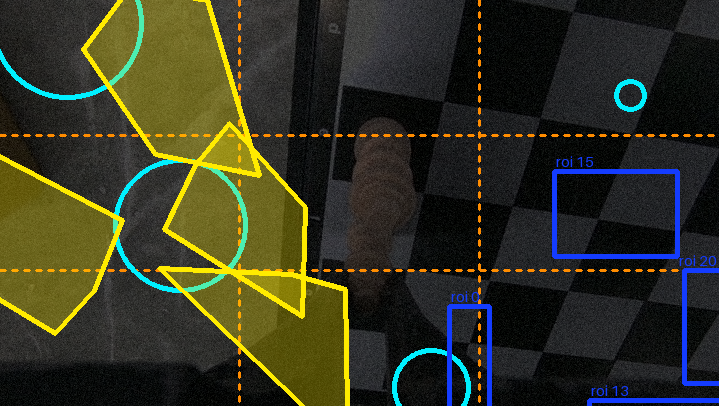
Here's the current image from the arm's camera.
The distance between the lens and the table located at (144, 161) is 18.1cm.
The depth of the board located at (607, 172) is 15.5cm.
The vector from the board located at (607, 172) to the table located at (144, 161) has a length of 16.4cm.
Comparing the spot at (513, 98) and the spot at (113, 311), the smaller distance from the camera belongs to the spot at (513, 98).
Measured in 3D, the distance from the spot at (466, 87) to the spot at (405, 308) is 7.5cm.
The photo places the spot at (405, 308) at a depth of 10.9cm.
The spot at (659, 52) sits 13.9cm from the camera.
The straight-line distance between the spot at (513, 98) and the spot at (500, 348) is 10.3cm.
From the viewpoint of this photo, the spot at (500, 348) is 19.0cm away.
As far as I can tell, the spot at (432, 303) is 18.2cm from the camera.
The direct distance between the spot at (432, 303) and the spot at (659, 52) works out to 11.3cm.
